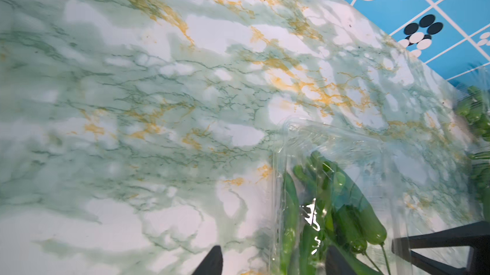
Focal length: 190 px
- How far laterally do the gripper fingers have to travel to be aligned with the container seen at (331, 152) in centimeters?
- 8.1 centimetres to the right
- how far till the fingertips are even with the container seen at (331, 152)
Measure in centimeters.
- 16.5 centimetres
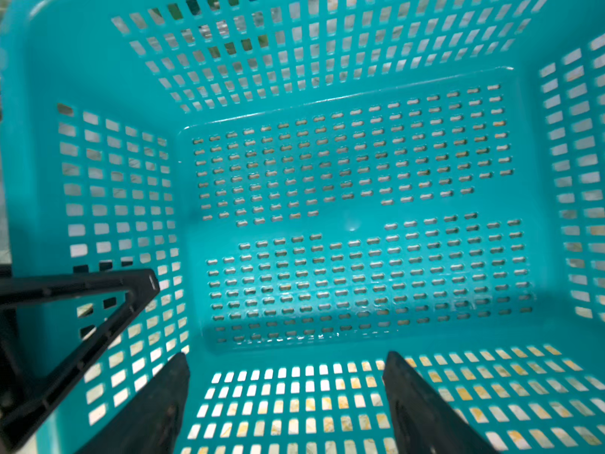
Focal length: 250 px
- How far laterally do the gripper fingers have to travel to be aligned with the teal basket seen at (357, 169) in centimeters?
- 6.4 centimetres to the right
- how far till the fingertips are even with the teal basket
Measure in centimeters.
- 14.8 centimetres
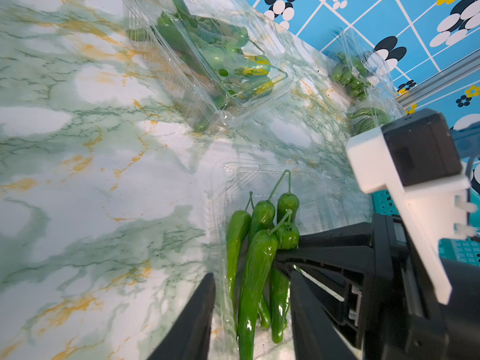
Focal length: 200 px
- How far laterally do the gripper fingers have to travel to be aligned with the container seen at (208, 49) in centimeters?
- 4.0 centimetres to the left
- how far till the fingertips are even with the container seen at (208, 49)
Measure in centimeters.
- 16.3 centimetres
